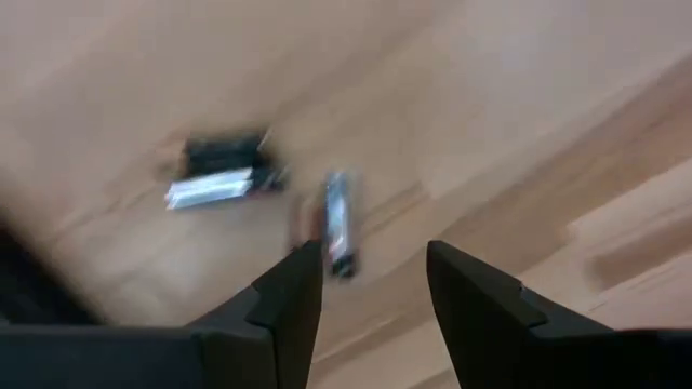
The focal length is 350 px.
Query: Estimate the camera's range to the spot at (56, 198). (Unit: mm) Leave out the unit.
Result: 159
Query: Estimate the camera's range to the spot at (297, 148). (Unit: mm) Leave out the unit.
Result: 152
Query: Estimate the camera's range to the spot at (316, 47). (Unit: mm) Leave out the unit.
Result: 139
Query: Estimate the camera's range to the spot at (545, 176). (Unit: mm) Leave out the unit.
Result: 156
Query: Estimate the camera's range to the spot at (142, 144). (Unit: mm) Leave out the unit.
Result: 151
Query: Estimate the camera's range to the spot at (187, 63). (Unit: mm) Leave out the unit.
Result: 141
